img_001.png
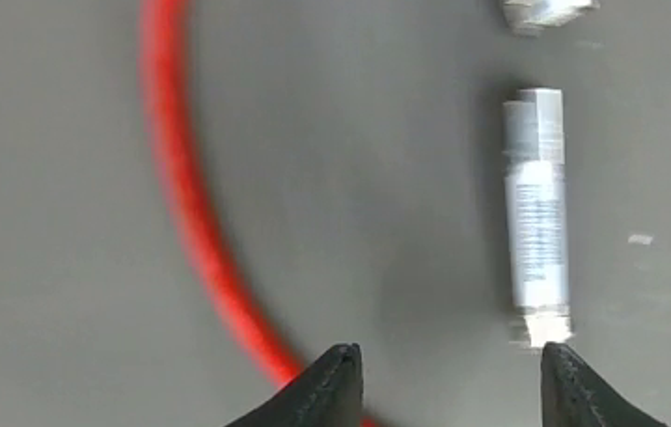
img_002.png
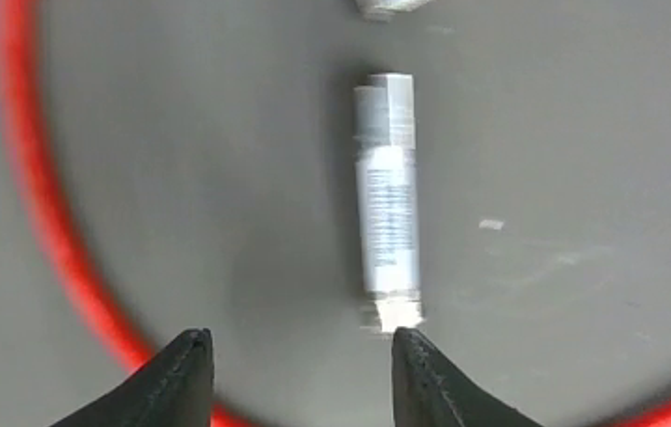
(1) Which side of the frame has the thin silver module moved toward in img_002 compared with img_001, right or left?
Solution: left
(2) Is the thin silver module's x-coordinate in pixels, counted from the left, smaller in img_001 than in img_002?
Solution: no
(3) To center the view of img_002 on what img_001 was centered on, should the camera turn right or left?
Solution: left
